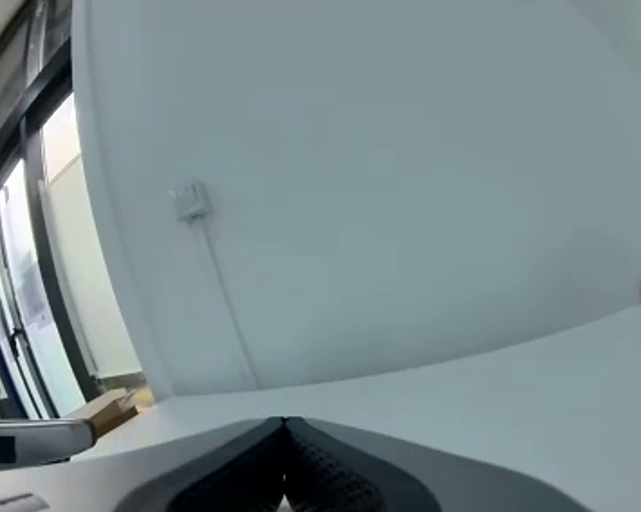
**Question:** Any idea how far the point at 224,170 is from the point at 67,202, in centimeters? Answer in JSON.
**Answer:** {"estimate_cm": 132.5}

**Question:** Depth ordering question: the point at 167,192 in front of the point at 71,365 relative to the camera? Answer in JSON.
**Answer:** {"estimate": true}

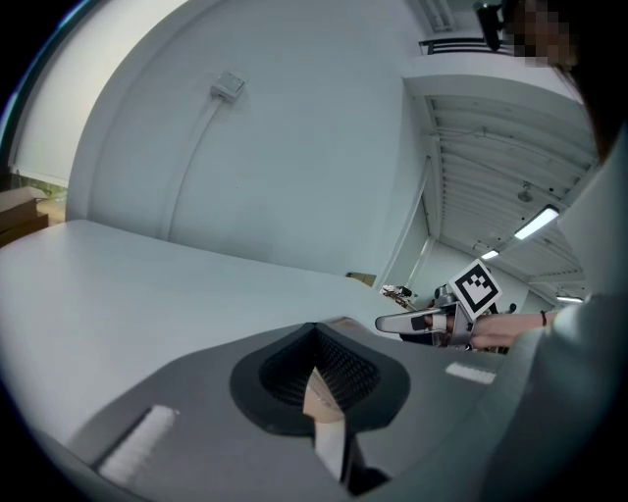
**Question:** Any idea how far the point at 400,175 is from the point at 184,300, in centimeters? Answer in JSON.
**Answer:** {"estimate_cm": 157.9}

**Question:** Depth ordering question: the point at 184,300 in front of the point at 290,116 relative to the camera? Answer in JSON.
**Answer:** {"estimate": true}

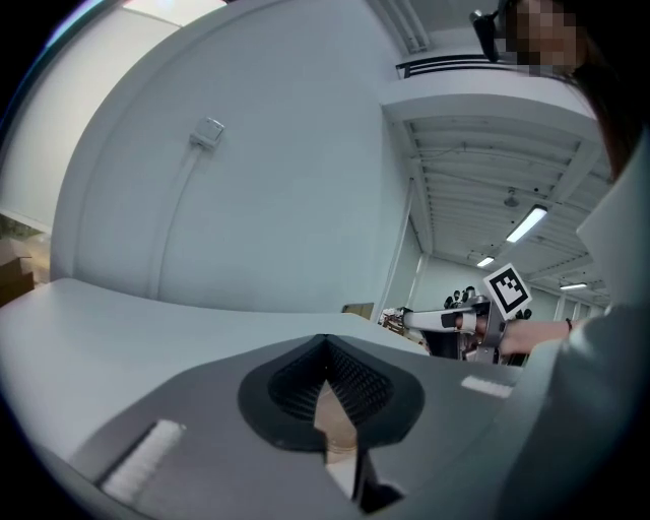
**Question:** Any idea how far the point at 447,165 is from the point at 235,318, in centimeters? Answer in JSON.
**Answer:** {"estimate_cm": 259.7}

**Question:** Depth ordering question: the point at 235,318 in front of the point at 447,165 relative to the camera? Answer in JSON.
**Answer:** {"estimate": true}

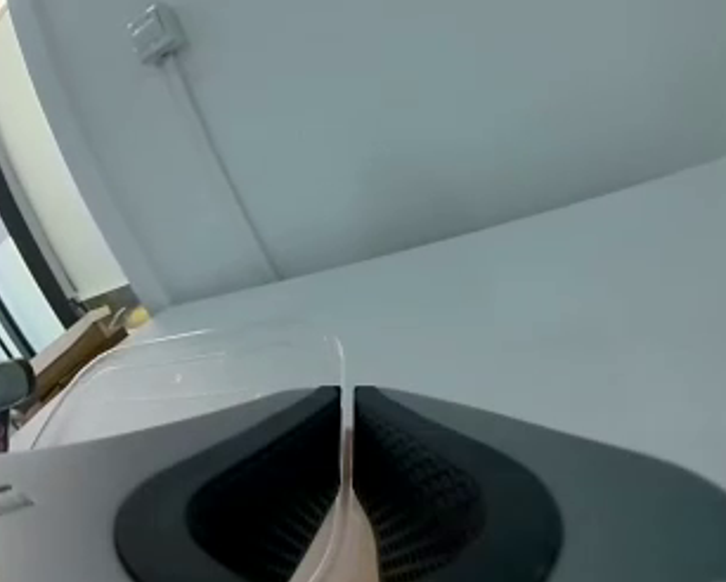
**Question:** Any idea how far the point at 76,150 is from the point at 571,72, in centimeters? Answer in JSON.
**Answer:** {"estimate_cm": 97.8}

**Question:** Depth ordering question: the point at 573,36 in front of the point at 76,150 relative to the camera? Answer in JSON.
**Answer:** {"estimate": true}

